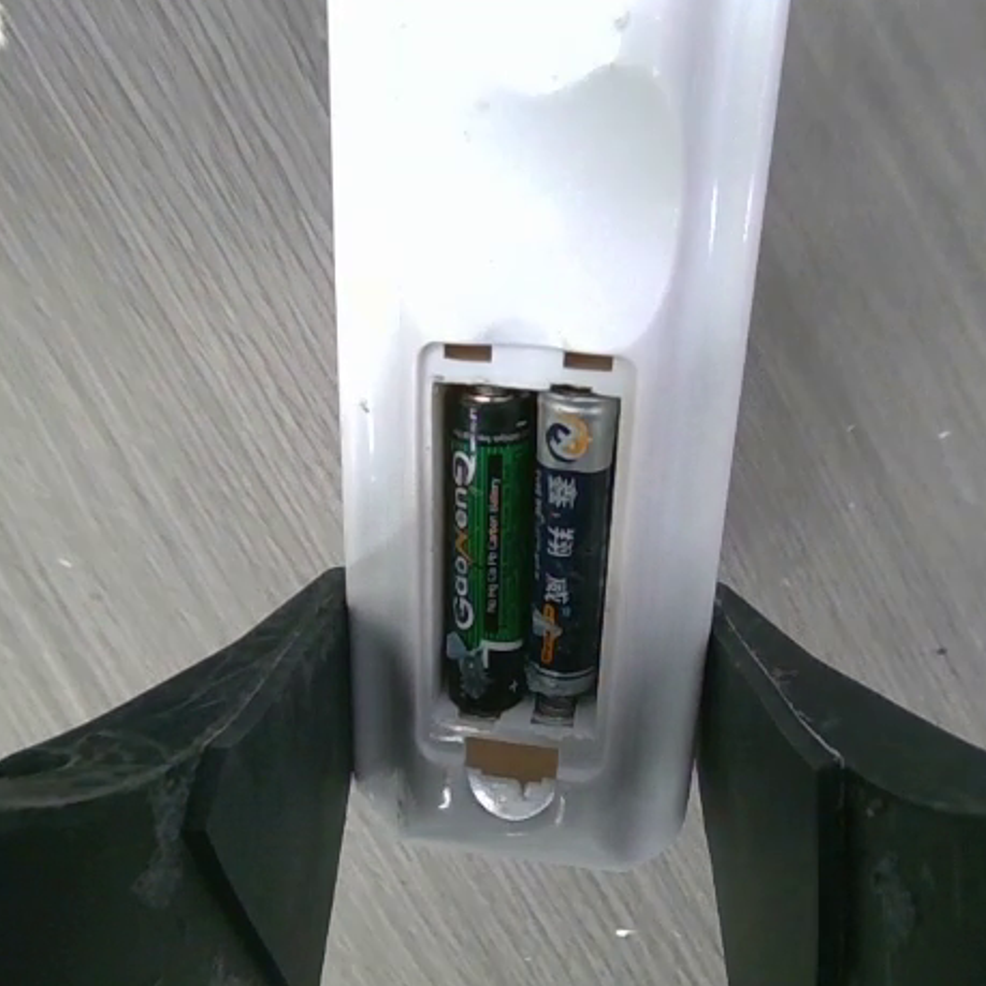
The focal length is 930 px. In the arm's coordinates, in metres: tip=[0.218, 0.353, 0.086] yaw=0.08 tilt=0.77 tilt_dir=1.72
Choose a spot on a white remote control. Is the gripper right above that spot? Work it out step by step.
White remote control: pixel (555, 226)
Going straight down, the gripper lands at: (527, 591)
Error right in the picture ~ 0.007 m
Error up in the picture ~ 0.050 m
Picture right, in the arm's axes = (cos(yaw), sin(yaw)) = (cos(0.08), sin(0.08)) = (0.997, 0.080)
Picture up, in the arm's axes = (-sin(yaw), cos(yaw)) = (-0.080, 0.997)
Move = error right * picture right + error up * picture up = 0.007 * (0.997, 0.080) + 0.050 * (-0.080, 0.997) = (0.003, 0.050) m
Target = tip + move = (0.218, 0.353) + (0.003, 0.050) = (0.221, 0.403) m
Length of the move = sqrt(0.003**2 + 0.050**2) = 0.050 m
Lined up (within 0.02 m)? 0.050 >= 0.02, so no
